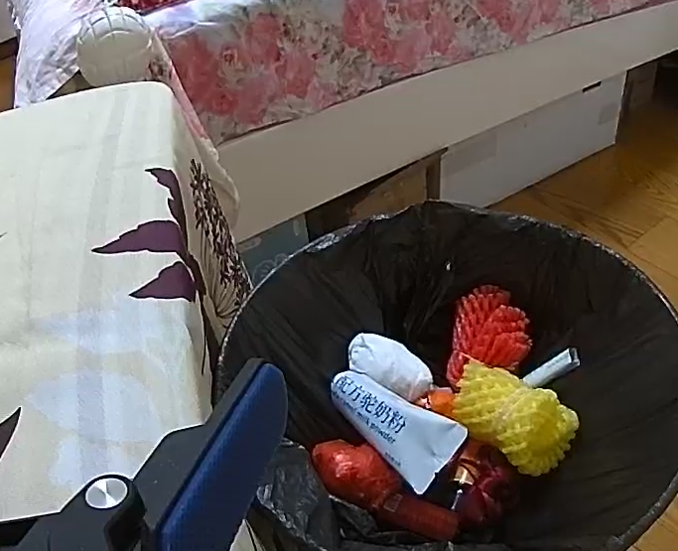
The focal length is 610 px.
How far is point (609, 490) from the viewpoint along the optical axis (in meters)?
0.280

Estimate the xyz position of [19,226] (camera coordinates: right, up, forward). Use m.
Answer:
(-0.192, 0.022, 0.326)

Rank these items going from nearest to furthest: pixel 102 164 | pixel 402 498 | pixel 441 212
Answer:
pixel 402 498
pixel 102 164
pixel 441 212

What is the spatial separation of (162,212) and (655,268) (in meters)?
1.107

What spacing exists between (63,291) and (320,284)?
0.572 ft

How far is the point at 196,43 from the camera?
714 mm

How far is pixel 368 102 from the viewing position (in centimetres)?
93.4

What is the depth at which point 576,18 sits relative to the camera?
1101mm

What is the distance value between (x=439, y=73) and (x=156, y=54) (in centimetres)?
50.6

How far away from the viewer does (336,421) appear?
1.224 feet

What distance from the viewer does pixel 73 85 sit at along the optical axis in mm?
676

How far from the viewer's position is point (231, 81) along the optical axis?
2.539ft

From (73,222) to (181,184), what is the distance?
0.270 ft

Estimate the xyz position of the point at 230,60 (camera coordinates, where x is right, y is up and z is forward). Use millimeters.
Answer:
(-151, 272, 756)

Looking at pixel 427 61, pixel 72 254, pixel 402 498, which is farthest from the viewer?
pixel 427 61

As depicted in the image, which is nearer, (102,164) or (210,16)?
(102,164)

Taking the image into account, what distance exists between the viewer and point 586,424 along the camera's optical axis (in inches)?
13.35

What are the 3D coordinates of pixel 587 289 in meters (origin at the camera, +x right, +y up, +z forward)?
(0.164, -0.011, 0.383)

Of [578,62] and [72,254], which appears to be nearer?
[72,254]

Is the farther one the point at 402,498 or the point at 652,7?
the point at 652,7

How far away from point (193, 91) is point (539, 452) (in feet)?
2.039

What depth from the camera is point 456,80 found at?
1016 millimetres

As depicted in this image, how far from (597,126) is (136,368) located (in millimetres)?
1454
